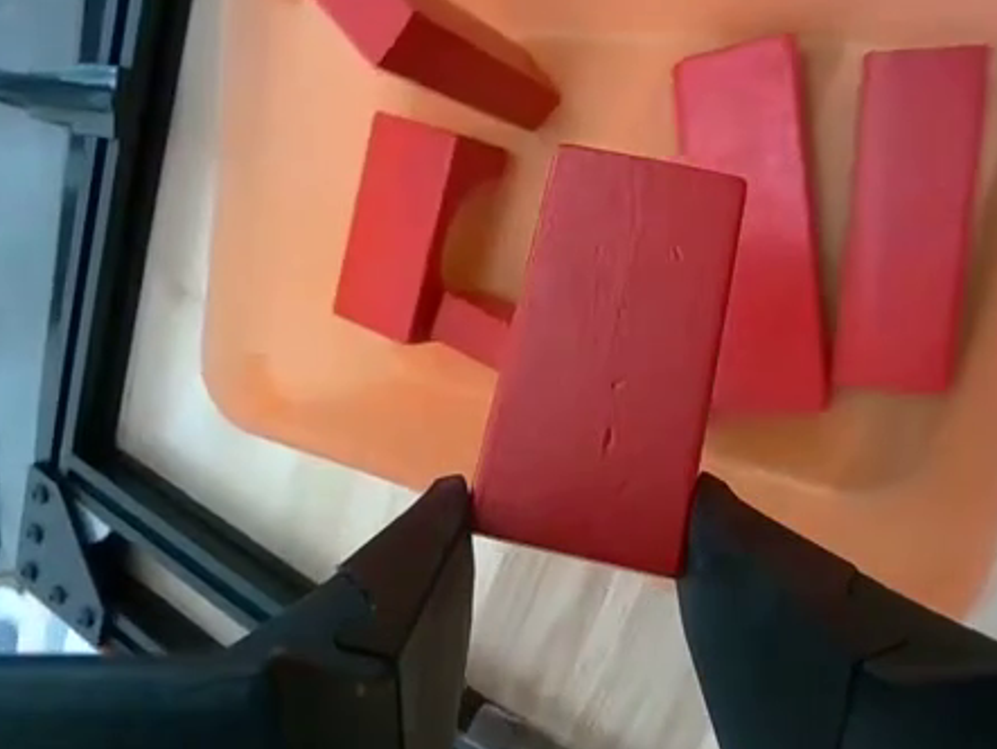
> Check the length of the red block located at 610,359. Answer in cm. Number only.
5.6
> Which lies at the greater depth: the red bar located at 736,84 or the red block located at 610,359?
red bar
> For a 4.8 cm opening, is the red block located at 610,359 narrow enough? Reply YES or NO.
YES
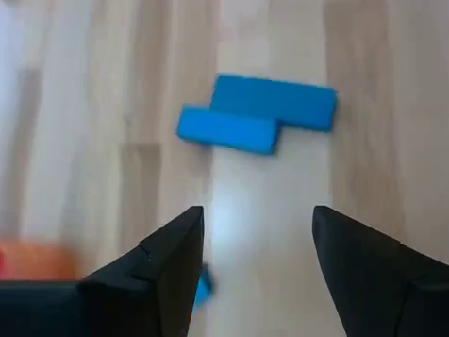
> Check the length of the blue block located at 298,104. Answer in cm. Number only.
8.8
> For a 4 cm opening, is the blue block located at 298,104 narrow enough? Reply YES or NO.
YES
